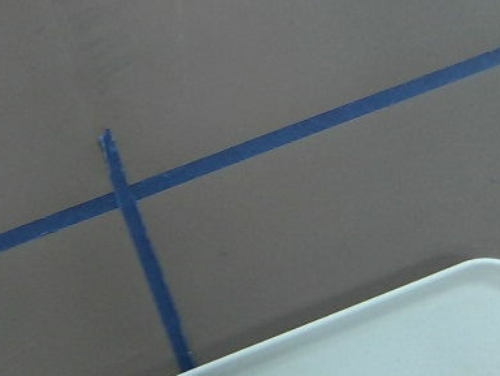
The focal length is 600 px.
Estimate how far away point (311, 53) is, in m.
0.372
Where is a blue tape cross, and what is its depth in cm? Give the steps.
Position in the image: (126, 203)
Opposite edges: (102, 135), (187, 368)
Apparent size = sqrt((187 - 102)^2 + (368 - 135)^2) = 248 px
Actual size ≈ 13.8 cm
Depth = focal length * actual size / apparent size = 600 * 13.8 / 248 = 33.4 cm
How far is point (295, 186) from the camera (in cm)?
34.9
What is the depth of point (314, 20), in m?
0.378
